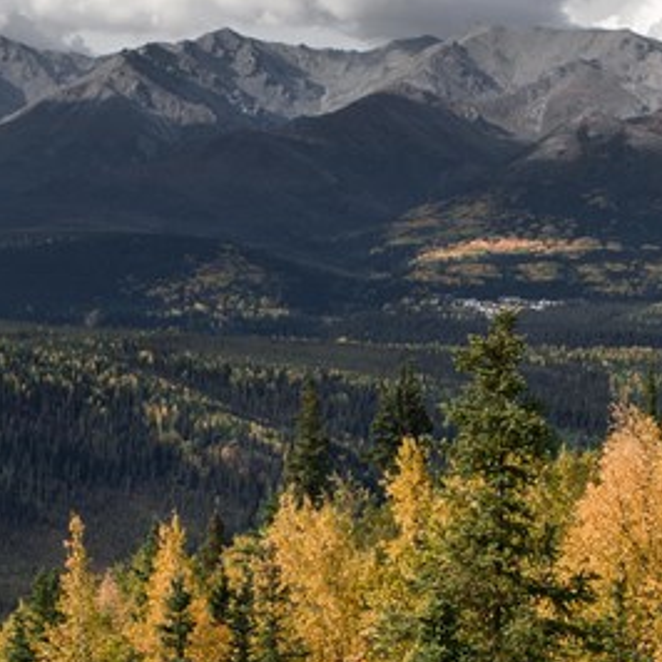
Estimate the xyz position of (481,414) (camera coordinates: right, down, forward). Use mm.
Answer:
(3514, 2058, 27988)

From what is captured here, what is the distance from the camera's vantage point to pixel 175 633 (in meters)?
51.7

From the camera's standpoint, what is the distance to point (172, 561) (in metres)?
67.6

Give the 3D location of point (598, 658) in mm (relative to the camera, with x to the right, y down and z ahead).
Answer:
(6757, 8353, 29492)

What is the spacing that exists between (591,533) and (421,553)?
11458 millimetres

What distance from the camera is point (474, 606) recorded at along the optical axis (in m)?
26.9

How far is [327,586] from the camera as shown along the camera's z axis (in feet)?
165

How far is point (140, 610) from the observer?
75242mm

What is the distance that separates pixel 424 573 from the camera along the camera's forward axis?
1077 inches

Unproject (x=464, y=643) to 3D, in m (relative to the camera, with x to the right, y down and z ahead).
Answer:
(3.04, 7.13, 26.11)

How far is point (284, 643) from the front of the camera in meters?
50.9

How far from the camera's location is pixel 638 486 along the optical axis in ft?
137

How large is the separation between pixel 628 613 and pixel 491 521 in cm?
1102

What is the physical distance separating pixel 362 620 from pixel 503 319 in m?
19.1

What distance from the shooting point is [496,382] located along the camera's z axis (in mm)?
28565
